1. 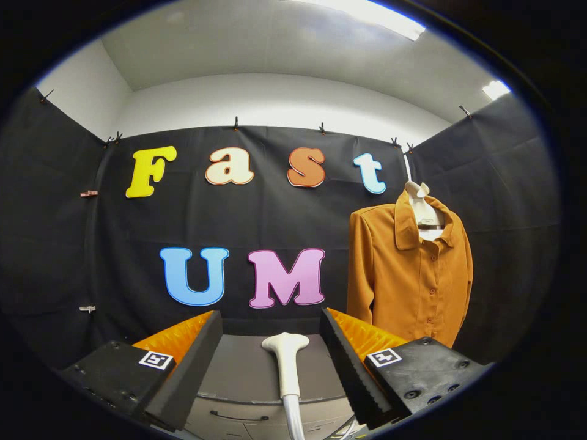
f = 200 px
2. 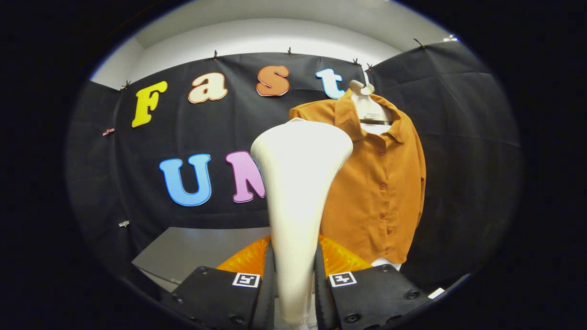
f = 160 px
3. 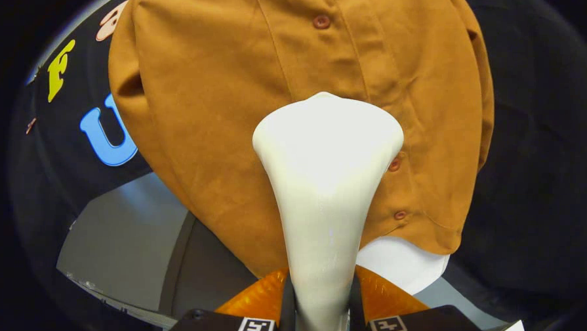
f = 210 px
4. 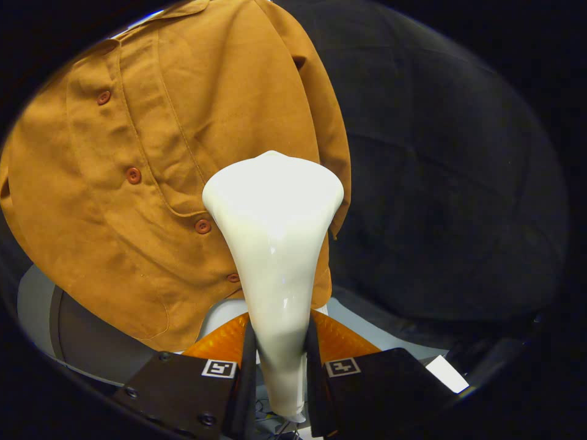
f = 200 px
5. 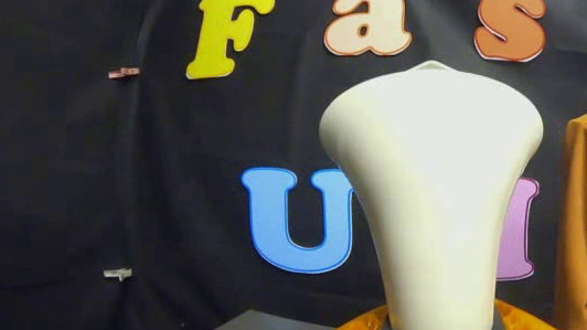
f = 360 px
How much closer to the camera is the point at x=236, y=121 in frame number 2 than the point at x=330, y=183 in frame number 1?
0.257 metres
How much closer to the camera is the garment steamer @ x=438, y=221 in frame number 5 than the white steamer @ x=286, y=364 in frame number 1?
0.200 metres
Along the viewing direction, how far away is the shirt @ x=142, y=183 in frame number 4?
0.132 metres
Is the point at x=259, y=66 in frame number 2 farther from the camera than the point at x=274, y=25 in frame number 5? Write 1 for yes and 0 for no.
0
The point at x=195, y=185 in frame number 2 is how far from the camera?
0.744 metres
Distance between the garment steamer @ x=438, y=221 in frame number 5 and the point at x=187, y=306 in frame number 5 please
1.209 metres
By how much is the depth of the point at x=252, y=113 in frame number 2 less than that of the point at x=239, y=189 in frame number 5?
0.207 metres
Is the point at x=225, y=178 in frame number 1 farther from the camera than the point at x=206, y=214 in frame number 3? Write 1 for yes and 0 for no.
1
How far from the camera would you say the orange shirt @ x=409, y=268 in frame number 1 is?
0.411 metres
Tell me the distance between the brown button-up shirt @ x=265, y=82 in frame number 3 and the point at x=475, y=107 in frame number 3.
0.236 metres
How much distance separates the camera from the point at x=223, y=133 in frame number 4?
0.149 metres
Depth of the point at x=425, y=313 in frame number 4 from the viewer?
0.539 metres
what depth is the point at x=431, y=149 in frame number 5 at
0.109 metres
